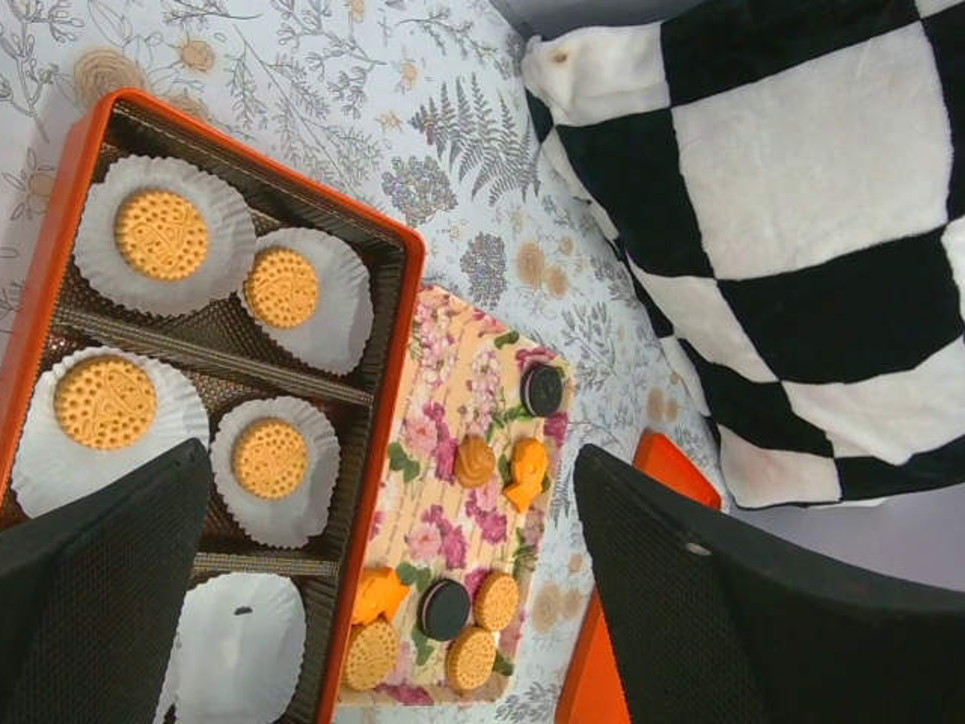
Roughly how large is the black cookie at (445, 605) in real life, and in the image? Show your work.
True span: about 4.6 cm
Edge pixels: (445, 579), (445, 640)
Apparent span = 640 - 579 = 61 px
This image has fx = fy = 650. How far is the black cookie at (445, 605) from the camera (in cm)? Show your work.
Distance = focal length * true span / apparent span = 650 * 4.6 / 61 = 49.0 cm
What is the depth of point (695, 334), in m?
0.633
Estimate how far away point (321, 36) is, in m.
0.424
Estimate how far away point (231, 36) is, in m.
0.383
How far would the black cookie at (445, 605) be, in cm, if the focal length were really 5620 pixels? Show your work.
Distance = focal length * true span / apparent span = 5620 * 4.6 / 61 = 423.8 cm
